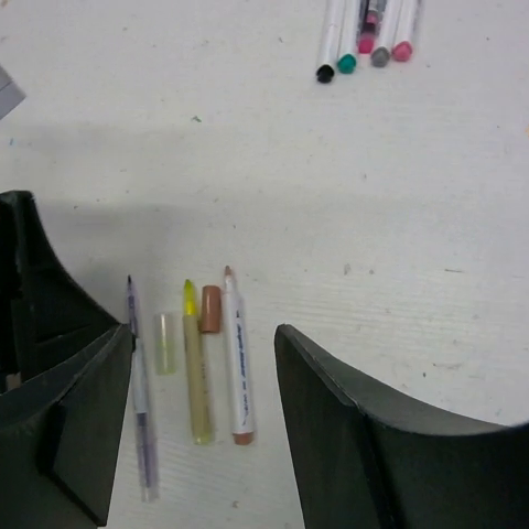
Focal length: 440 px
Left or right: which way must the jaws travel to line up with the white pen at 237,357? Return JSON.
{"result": "right"}
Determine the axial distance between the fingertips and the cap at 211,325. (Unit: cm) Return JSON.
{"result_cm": 6.9}
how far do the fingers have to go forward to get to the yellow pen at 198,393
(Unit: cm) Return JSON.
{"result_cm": 3.3}
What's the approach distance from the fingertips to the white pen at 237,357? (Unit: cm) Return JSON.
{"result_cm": 5.0}
